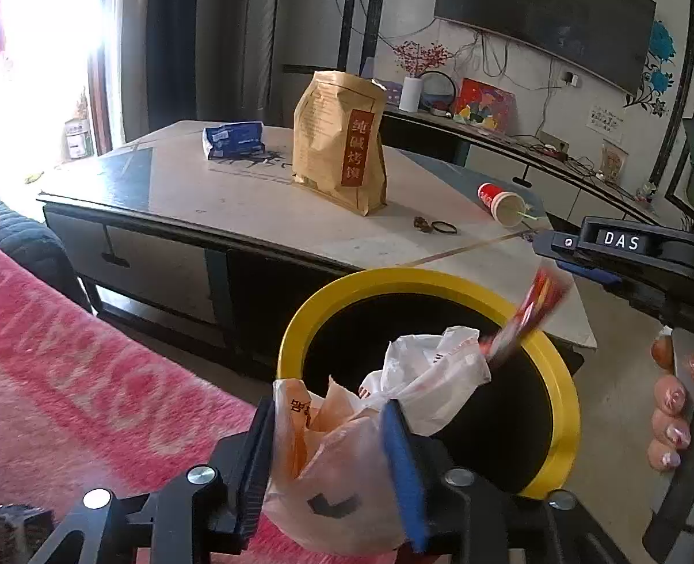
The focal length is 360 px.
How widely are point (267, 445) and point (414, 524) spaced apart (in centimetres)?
4.5

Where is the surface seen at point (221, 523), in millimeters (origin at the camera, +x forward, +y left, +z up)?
(57, 26, -49)

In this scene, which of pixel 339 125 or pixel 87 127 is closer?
pixel 339 125

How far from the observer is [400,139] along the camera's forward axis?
1.68 meters

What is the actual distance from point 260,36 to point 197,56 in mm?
370

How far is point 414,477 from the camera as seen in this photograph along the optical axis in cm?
7.2

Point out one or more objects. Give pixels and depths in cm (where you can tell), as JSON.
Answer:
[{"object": "blue packet", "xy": [234, 140], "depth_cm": 83.5}, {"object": "pink blanket", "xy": [61, 358], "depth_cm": 16.8}, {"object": "low coffee table", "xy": [245, 203], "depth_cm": 63.7}, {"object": "wrapper", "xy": [527, 318]}, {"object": "yellow-rimmed black bin", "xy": [298, 318], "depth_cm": 29.7}, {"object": "brown paper bag", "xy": [340, 145], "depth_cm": 58.5}]

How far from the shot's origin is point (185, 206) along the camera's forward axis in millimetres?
612

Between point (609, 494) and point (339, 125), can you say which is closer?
point (339, 125)

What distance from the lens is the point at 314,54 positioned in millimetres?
1909

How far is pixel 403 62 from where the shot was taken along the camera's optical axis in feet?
5.63

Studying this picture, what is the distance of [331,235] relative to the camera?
1.904 feet

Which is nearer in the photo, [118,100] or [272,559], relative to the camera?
[272,559]

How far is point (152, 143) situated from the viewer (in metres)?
0.94

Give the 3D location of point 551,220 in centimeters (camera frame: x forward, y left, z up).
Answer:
(164.9, -109.0, 35.4)

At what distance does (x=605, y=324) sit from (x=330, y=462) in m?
1.79

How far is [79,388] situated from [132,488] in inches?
2.95

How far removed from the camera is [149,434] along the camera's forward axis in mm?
146
